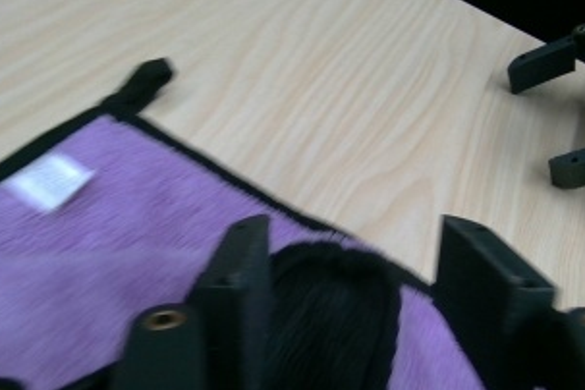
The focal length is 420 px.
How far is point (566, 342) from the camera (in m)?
0.063
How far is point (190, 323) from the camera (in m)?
0.065
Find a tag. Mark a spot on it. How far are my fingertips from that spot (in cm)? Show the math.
Where the fingertips would meet: pixel (354, 248), depth ≈ 11.4 cm
Tag: pixel (49, 180), depth ≈ 16.3 cm
Ahead = object depth - fingertip depth = 16.3 - 11.4 = 4.9 cm
Right of the fingertips ≈ -11.5 cm
Down from the fingertips ≈ -2.3 cm
Distance = √(ahead² + right² + down²) = √(4.9² + (-11.5)² + (-2.3)²) = 12.7 cm
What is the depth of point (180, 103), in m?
0.207
